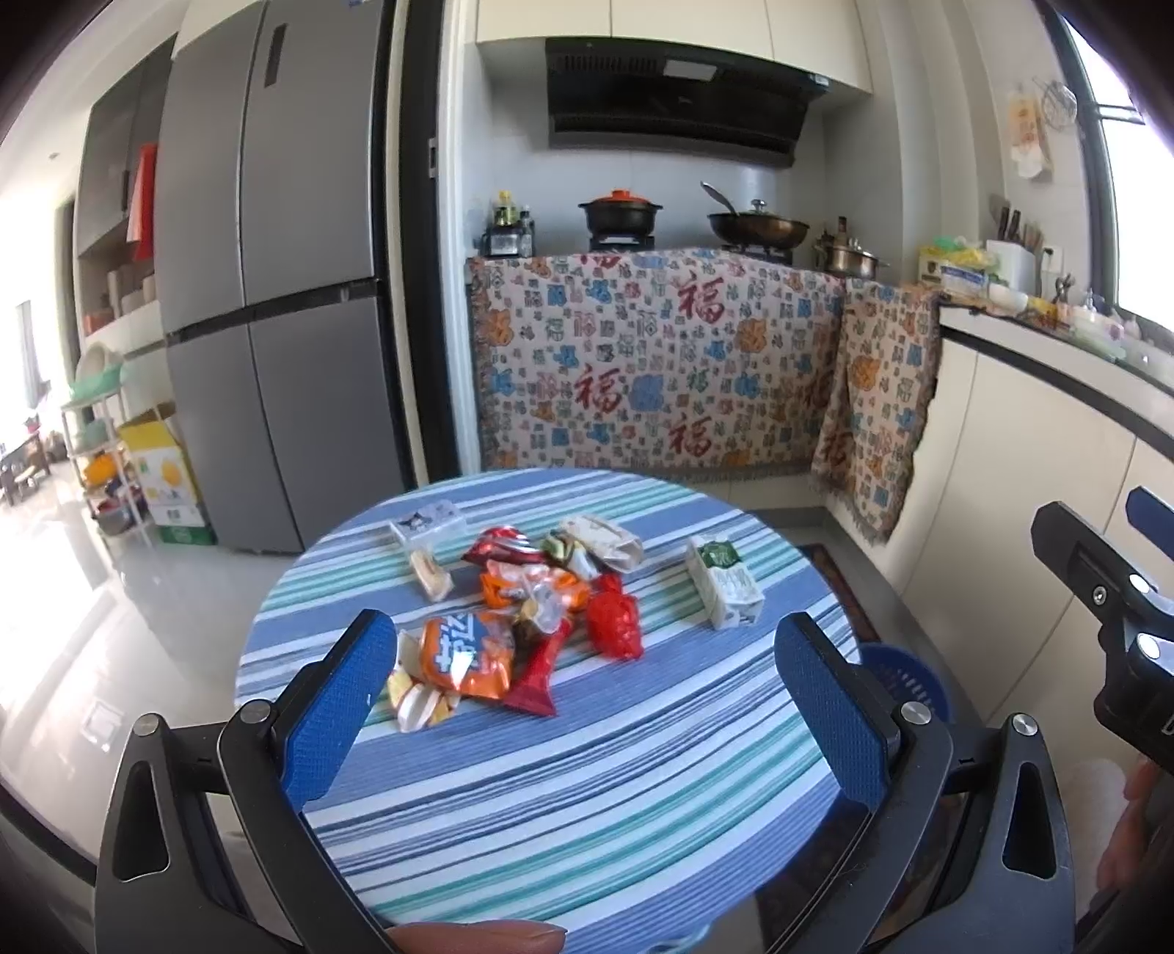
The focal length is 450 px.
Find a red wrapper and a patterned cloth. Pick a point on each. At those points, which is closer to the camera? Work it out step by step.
Red wrapper: at (613, 614), depth ~ 37.0 cm
Patterned cloth: at (621, 820), depth ~ 23.6 cm
Comparison: 23.6 < 37.0
Closer to the camera: patterned cloth
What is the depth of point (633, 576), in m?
0.469
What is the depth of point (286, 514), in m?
1.073
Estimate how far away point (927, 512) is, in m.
0.776
